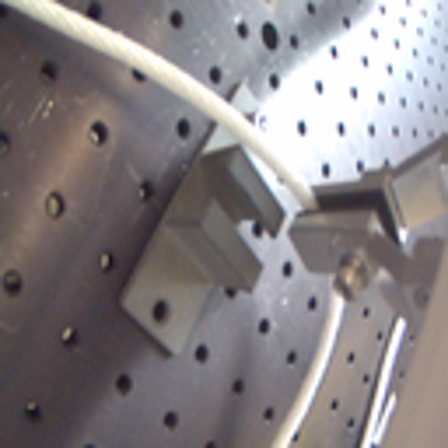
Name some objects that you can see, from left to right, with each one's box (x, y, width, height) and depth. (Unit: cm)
white cable: [0, 0, 315, 210], 10.3 cm
gray metal bracket: [122, 126, 162, 228], 13.0 cm

